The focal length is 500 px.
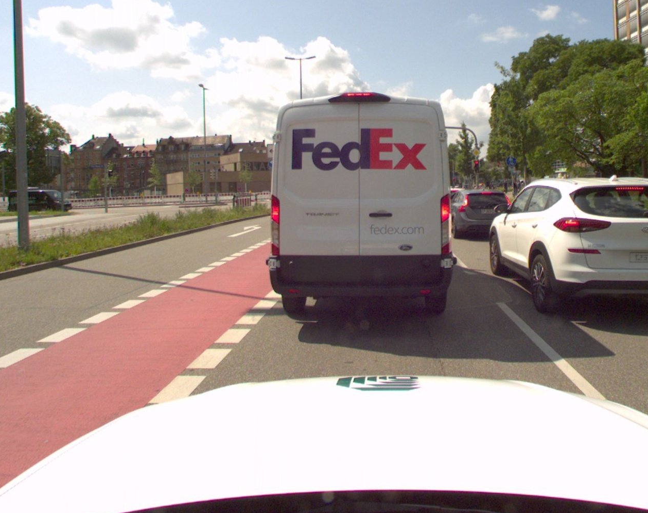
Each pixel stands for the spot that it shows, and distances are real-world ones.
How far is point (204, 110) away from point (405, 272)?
5205 centimetres

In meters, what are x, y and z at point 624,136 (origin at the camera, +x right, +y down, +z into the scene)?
(16.73, -6.53, 25.70)

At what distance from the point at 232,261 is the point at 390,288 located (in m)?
6.22

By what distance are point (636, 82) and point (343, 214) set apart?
31360 mm

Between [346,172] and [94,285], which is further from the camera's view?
[94,285]

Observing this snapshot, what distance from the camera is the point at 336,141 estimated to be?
17.3ft

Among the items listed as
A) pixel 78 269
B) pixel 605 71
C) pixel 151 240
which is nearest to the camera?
pixel 78 269

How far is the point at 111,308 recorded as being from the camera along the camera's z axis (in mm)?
6914

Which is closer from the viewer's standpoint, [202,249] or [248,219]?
[202,249]

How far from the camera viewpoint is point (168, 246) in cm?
1406

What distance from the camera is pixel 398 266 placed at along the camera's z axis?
5.22 m

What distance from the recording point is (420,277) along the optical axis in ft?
17.3

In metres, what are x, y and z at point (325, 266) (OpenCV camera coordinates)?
(0.03, 0.08, 5.35)

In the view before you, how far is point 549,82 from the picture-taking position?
54699mm

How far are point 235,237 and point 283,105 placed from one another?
433 inches

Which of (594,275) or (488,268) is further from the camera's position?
(488,268)

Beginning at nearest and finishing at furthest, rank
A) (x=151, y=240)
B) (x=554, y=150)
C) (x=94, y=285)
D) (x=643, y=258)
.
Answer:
(x=643, y=258) < (x=94, y=285) < (x=151, y=240) < (x=554, y=150)

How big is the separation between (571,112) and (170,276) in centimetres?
3004

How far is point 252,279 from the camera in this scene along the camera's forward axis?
874 centimetres

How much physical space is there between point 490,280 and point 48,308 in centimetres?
634

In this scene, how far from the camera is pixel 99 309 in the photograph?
6.89 meters

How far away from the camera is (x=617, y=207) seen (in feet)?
19.8

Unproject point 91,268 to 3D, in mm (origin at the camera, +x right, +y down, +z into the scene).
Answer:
(-4514, 165, 10420)
